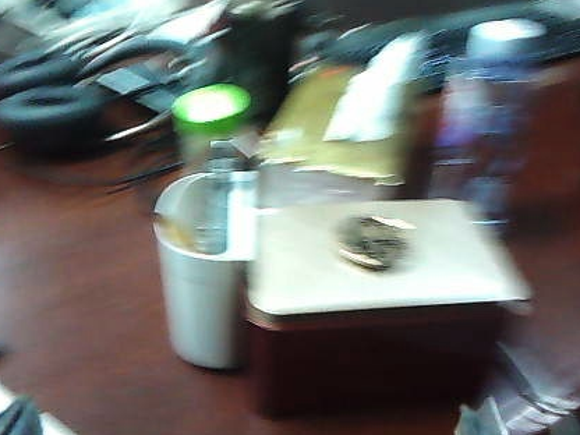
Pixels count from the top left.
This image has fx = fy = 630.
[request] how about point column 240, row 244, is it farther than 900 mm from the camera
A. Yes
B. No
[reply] B
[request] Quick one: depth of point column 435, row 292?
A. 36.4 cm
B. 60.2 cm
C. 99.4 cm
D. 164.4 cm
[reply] A
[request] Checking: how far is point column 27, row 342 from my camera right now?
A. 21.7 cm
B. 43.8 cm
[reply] B
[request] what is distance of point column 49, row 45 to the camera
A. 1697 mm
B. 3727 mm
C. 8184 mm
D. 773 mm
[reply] D
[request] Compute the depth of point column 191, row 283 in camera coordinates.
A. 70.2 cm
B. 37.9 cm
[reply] B
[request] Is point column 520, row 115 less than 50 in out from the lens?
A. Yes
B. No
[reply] A
